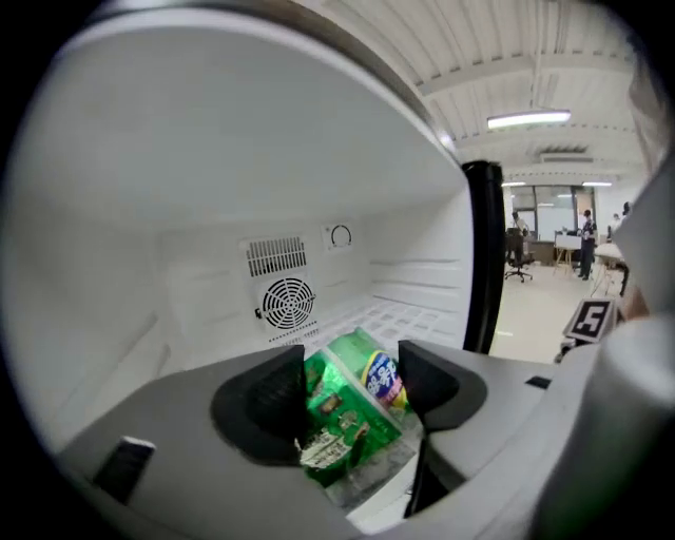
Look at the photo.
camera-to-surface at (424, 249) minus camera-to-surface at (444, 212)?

The surface at (424, 249) is farther by 33 mm.

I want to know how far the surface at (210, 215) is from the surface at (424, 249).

Estimated: 271 mm.

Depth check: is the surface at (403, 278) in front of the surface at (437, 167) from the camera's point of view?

no

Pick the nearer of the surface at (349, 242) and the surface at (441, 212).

The surface at (441, 212) is the nearer one.

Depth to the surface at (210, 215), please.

I'd say 132 mm.

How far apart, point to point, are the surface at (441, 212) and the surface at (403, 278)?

Around 118 mm.

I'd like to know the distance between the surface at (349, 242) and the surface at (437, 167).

Somewhere around 200 mm.

